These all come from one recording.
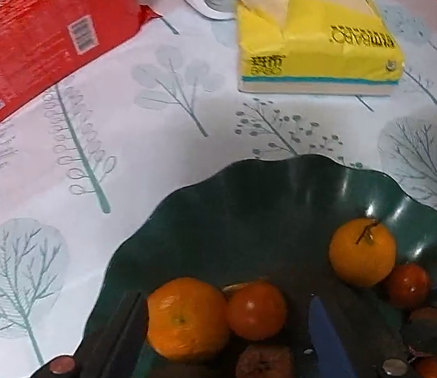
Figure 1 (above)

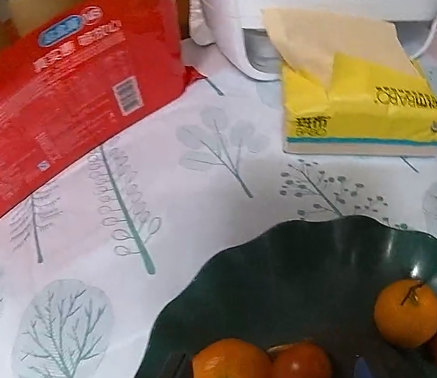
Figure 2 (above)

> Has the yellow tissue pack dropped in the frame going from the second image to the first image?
no
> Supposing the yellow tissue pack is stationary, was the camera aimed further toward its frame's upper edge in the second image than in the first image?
yes
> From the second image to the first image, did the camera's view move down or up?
down
